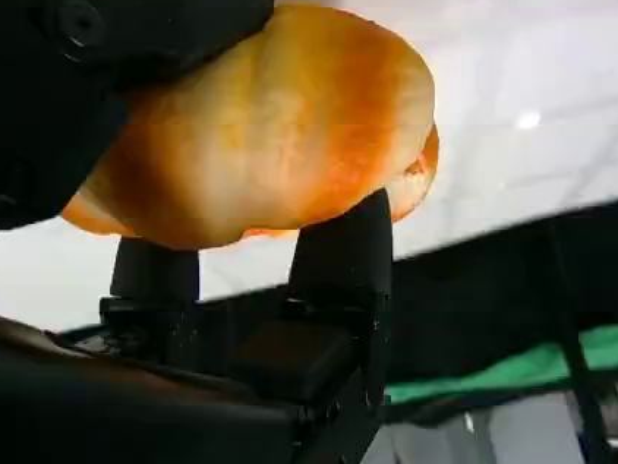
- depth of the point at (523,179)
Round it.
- 37 centimeters.
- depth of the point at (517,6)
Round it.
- 21 centimeters.
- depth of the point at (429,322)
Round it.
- 77 centimeters.
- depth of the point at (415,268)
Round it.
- 78 centimeters.
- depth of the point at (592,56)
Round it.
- 25 centimeters.
